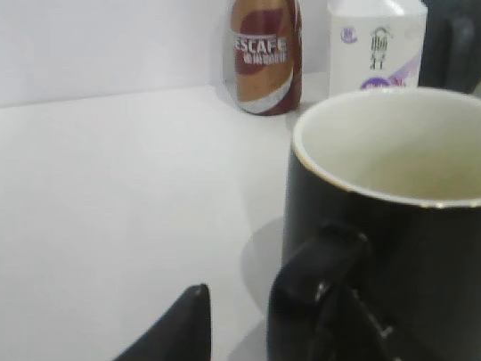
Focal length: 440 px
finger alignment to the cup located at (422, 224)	right by 3.9 cm, then up by 2.9 cm
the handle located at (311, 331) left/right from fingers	right by 1.0 cm
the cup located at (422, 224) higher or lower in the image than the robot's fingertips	higher
